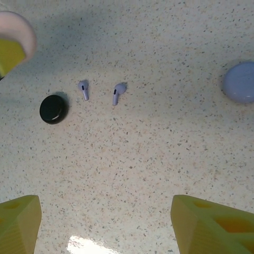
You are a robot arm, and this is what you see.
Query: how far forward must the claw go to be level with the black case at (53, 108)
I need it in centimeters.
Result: That'd be 24.3 centimeters.
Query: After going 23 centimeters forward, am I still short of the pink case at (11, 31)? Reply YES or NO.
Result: NO
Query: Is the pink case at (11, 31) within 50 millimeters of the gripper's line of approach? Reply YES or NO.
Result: NO
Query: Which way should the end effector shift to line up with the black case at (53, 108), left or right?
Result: Should be left.
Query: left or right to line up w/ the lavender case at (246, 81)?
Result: It's right for the lavender case at (246, 81).
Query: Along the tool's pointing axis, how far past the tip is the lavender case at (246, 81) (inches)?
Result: The lavender case at (246, 81) is 6.6 inches ahead.
